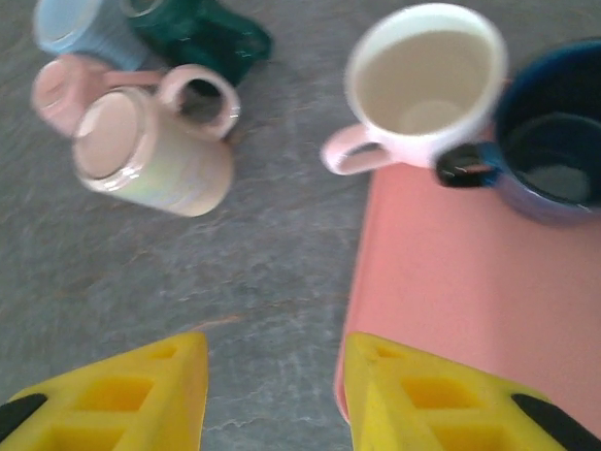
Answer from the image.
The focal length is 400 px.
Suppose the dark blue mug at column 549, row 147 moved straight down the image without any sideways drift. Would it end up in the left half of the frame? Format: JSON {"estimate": "no"}
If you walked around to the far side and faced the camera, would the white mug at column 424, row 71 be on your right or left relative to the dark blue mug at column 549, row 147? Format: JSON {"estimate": "right"}
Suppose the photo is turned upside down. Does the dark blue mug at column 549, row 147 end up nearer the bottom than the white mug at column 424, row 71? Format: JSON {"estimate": "no"}
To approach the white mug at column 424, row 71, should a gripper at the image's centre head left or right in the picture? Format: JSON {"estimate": "right"}
